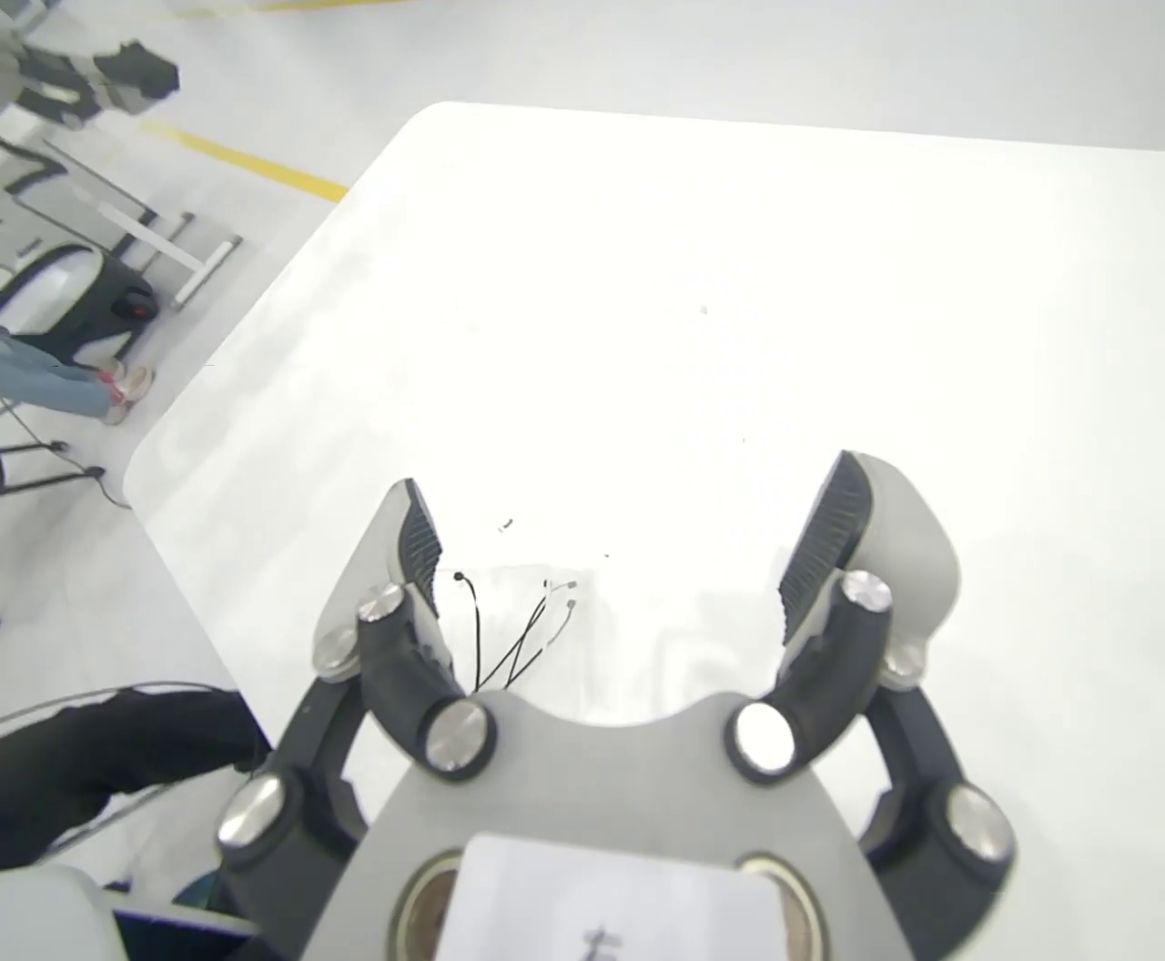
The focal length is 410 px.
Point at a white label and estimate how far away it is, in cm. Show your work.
Pixel: (523, 899)
Edge pixels: (452, 897), (779, 897)
Span in the image = 779 - 452 = 327 px
True span ≈ 3.4 cm
Distance from the camera = focal length × true span / span in the image = 410 × 3.4 / 327 = 4.3 cm
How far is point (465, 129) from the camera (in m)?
0.500
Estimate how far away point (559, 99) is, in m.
1.700
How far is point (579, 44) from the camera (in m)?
1.796
